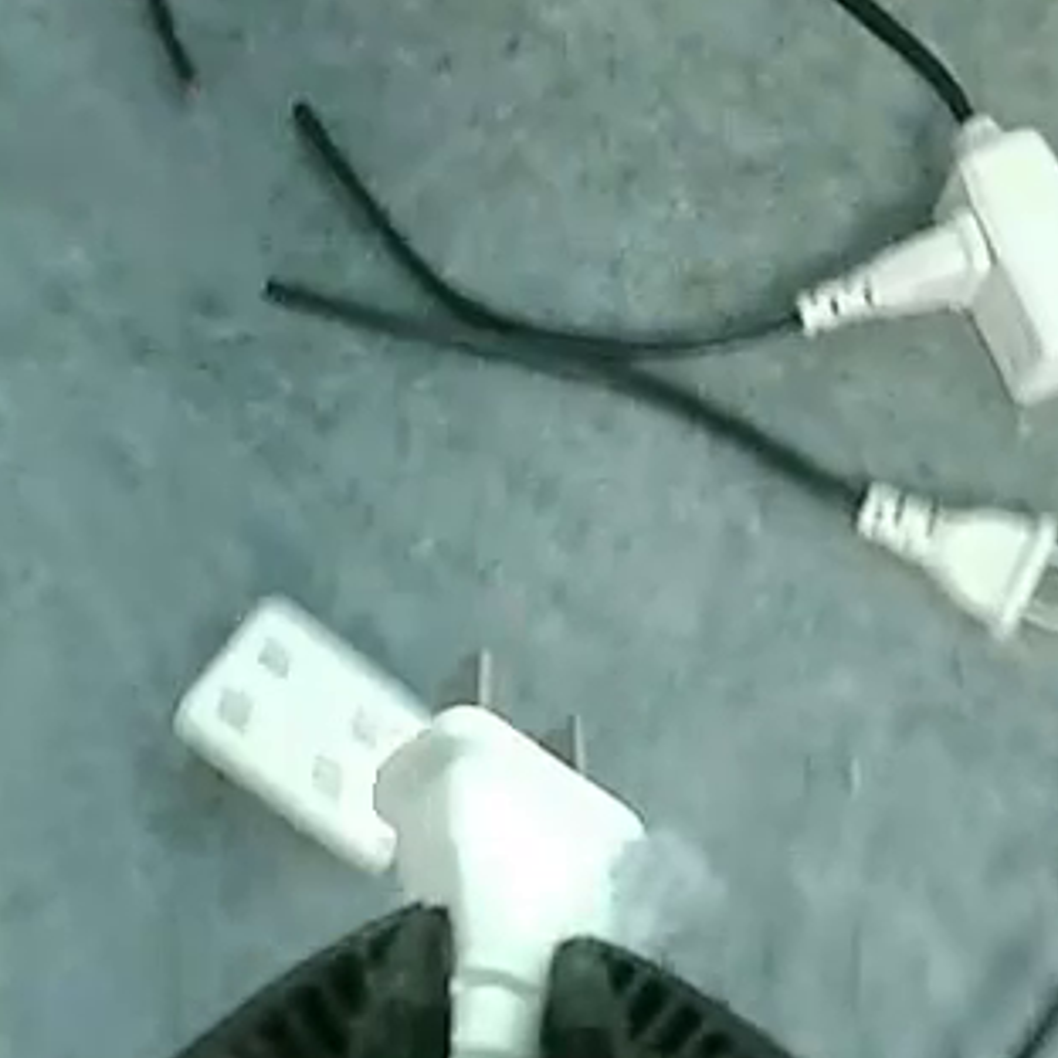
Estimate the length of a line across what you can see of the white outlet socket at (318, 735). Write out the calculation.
True size ≈ 3.2 cm
Edge pixels: (268, 804), (371, 665)
Size in pixels = sqrt((371 - 268)^2 + (804 - 665)^2) = 173 px
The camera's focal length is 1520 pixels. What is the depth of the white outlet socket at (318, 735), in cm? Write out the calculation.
Depth = focal length * true size / size in pixels = 1520 * 3.2 / 173 = 28.1 cm
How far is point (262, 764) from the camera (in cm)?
28.2
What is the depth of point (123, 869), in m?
0.30
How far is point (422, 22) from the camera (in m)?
0.33
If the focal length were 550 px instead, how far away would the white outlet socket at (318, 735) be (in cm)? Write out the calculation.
Depth = focal length * true size / size in pixels = 550 * 3.2 / 173 = 10.2 cm
